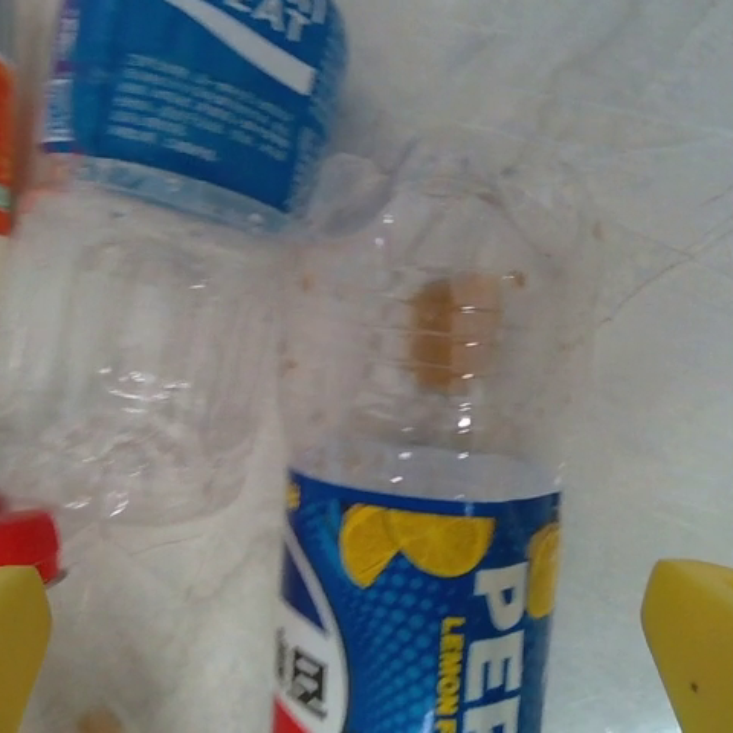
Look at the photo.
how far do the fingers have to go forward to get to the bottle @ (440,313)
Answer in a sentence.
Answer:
The forward offset of the bottle @ (440,313) from the gripper's fingertips along the tool axis is 8.0 cm.
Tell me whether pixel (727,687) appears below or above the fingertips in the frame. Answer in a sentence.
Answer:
Pixel (727,687) appears below the fingertips in the frame.
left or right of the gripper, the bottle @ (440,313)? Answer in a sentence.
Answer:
To bring the tool in line with the bottle @ (440,313), nudge it right.
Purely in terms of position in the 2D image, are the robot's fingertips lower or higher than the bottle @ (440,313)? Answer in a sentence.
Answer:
The robot's fingertips are lower in the 2D image.
